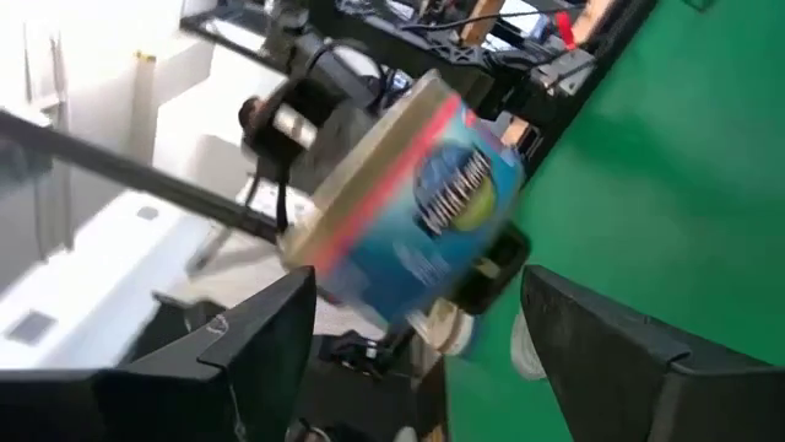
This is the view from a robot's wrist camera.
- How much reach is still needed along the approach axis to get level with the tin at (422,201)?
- around 0.6 cm
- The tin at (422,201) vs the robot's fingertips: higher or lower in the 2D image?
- higher
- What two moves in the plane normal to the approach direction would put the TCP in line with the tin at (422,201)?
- left by 0.2 cm; up by 2.2 cm
